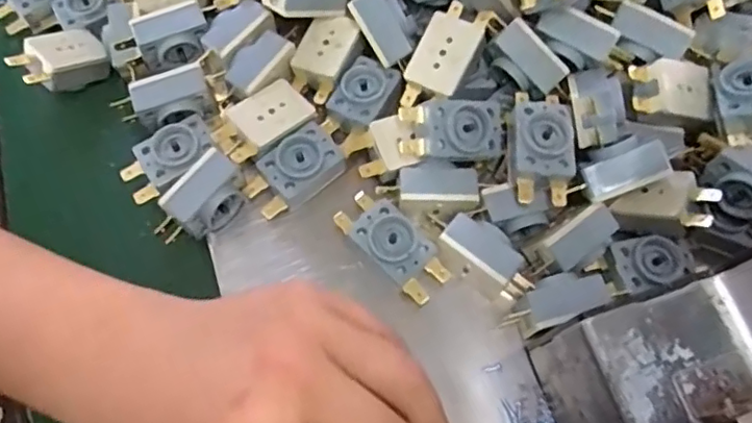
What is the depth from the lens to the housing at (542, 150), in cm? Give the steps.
Edge pixels: (554, 96), (554, 206)
Real size across the view ≈ 5.1 cm
Apparent size = 206 − 96 = 110 px
Focal length ≈ 610 px
Distance from the camera = focal length × real size ÷ apparent size = 610 × 5.1 ÷ 110 = 28.3 cm
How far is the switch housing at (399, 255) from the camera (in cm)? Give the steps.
Edge pixels: (354, 196), (442, 284)
Real size across the view ≈ 5.9 cm
Apparent size = √((442 − 354)² + (284 − 196)²) = 124 px
Distance from the camera = focal length × real size ÷ apparent size = 610 × 5.9 ÷ 124 = 29.0 cm
